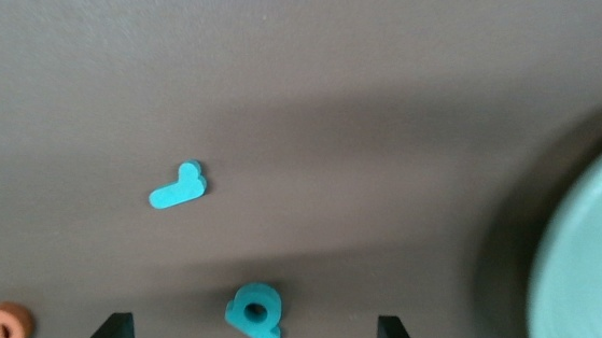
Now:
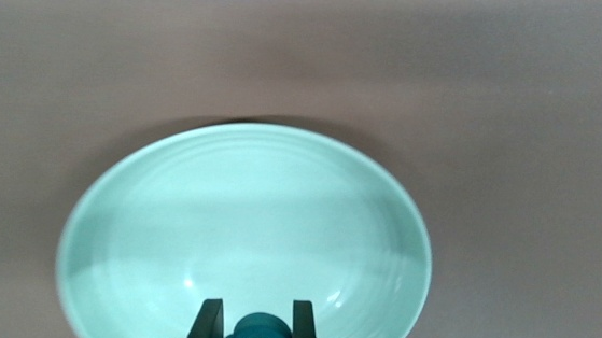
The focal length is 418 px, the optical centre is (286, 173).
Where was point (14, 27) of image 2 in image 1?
[496, 7]
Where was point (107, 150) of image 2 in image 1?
[563, 136]
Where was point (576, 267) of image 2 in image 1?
out of view
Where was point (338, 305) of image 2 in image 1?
out of view
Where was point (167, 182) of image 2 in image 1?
out of view
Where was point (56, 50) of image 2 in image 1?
[533, 26]
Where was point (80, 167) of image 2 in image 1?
[529, 160]
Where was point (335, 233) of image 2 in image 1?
out of view
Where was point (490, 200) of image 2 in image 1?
out of view
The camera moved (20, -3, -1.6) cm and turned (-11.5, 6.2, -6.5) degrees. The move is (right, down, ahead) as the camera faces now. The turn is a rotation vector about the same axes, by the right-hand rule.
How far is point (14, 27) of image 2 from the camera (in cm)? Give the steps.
Same point in image 1: (496, 7)
Lens distortion: small
Without the rotation = (496, 7) rotated by (11.5, -6.2, 6.5) degrees = (482, -63)
Disparity in x = 482 - 14 = 468 px
Pixels from centre = 482 - 286 = 196 px
Depth = (focal length * move right - pixels from centre * move ahead) / disparity = (418 * 20 - 196 * (-1.6)) / 468 = (8360 - (-313.6)) / 468 = 8673.6 / 468 = 18.5 cm
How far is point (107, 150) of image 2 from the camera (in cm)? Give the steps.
Same point in image 1: (563, 136)
Lens distortion: small
Without the rotation = (563, 136) rotated by (11.5, -6.2, 6.5) degrees = (516, 83)
Disparity in x = 516 - 107 = 409 px
Pixels from centre = 516 - 286 = 230 px
Depth = (focal length * move right - pixels from centre * move ahead) / disparity = (418 * 20 - 230 * (-1.6)) / 409 = (8360 - (-368)) / 409 = 8728 / 409 = 21.3 cm
